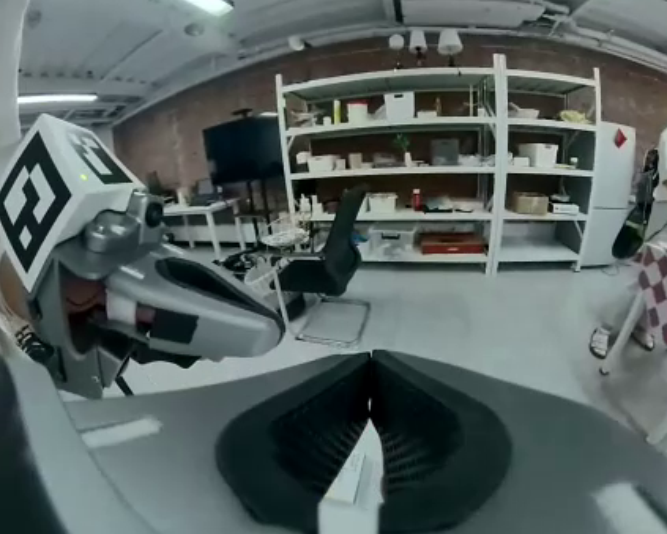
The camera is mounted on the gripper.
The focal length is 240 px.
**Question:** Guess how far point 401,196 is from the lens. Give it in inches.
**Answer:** 94.6 inches

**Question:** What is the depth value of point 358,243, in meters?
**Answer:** 2.271 meters

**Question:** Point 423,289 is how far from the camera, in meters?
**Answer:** 1.925 meters

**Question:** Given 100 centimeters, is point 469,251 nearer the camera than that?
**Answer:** No

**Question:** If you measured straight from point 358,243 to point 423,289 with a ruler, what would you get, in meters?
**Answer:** 0.750 meters

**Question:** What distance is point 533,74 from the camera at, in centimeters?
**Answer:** 111.4 centimeters

